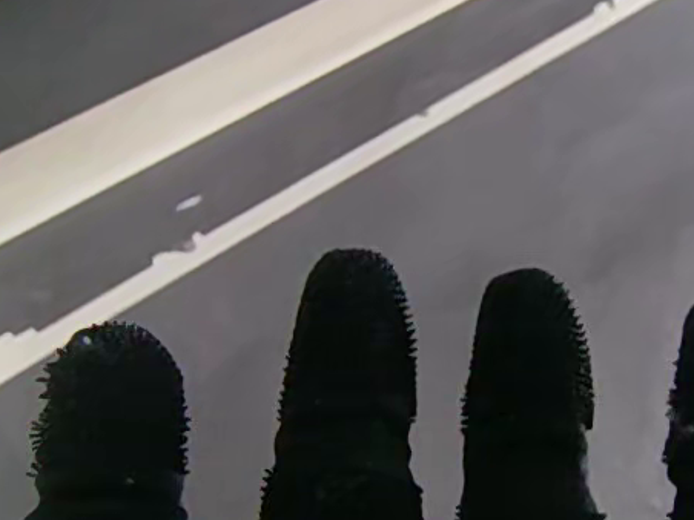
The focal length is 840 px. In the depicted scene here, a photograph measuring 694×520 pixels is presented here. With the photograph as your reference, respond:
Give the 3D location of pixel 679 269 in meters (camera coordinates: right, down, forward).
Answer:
(0.249, 0.007, 0.597)

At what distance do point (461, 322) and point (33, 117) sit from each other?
0.883 ft

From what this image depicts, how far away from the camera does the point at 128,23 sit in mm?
478

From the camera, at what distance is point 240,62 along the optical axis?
1.633 feet

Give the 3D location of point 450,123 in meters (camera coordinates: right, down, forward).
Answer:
(0.068, -0.087, 0.539)

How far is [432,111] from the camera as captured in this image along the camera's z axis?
53.5 cm

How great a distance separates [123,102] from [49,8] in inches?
2.19

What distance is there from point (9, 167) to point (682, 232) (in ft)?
1.436

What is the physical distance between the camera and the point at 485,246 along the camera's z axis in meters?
0.550

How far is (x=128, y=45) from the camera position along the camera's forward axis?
0.479 m

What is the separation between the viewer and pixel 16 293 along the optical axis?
0.465 metres

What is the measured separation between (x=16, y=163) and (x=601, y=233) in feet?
1.188

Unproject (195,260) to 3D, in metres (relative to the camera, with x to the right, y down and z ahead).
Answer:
(-0.081, 0.001, 0.494)

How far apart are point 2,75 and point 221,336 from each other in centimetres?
17.2

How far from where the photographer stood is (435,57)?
534mm

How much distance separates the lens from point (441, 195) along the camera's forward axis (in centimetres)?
54.0

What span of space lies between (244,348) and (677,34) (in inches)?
15.00

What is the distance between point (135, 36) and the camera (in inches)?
18.87
